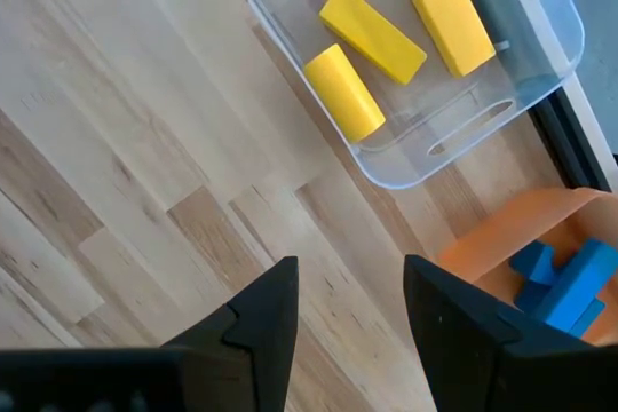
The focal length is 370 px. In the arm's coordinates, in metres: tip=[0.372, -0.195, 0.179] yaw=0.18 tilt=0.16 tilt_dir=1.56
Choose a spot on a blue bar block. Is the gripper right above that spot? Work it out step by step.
Blue bar block: pixel (592, 267)
Spot straight below the gripper: (326, 182)
Gap right in the image ≈ 0.196 m
Gap up in the image ≈ -0.059 m
Image right, in the arm's axes = (cos(yaw), sin(yaw)) = (cos(0.18), sin(0.18)) = (0.984, 0.179)
Image up, in the arm's axes = (-sin(yaw), cos(yaw)) = (-0.179, 0.984)
Move = gap right · image right + gap up · image up = 0.196 · (0.984, 0.179) + (-0.059) · (-0.179, 0.984) = (0.203, -0.023) m
New position = tip + move = (0.372, -0.195) + (0.203, -0.023) = (0.575, -0.218) m
Distance to move = √(0.203² + (-0.023)²) = 0.204 m
Lined up (within 0.02 m)? 0.204 ≥ 0.02, so no
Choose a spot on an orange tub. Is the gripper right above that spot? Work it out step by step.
Orange tub: pixel (561, 216)
Spot straight below the gripper: (326, 182)
Gap right in the image ≈ 0.149 m
Gap up in the image ≈ -0.014 m
Image right, in the arm's axes = (cos(yaw), sin(yaw)) = (cos(0.18), sin(0.18)) = (0.984, 0.179)
Image up, in the arm's axes = (-sin(yaw), cos(yaw)) = (-0.179, 0.984)
Move = gap right · image right + gap up · image up = 0.149 · (0.984, 0.179) + (-0.014) · (-0.179, 0.984) = (0.149, 0.013) m
New position = tip + move = (0.372, -0.195) + (0.149, 0.013) = (0.521, -0.182) m
Distance to move = √(0.149² + 0.013²) = 0.150 m
Lined up (within 0.02 m)? 0.150 ≥ 0.02, so no
